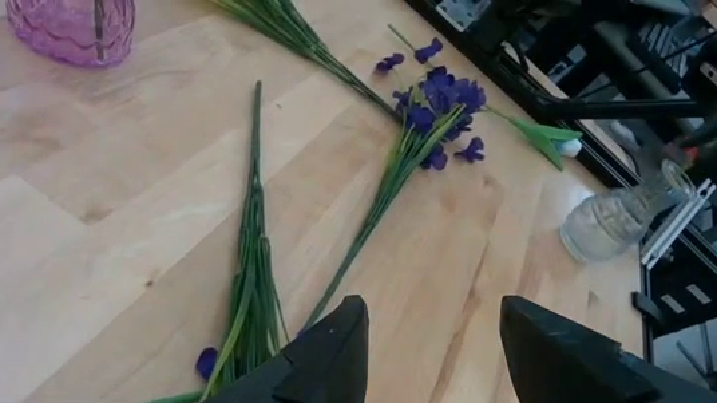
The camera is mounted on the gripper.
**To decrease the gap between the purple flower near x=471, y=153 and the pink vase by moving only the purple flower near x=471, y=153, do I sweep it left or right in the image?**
left

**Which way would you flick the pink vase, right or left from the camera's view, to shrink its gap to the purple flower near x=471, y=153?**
right

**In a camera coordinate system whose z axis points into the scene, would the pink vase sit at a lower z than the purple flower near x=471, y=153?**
yes

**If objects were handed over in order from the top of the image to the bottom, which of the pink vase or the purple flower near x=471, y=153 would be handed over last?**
the purple flower

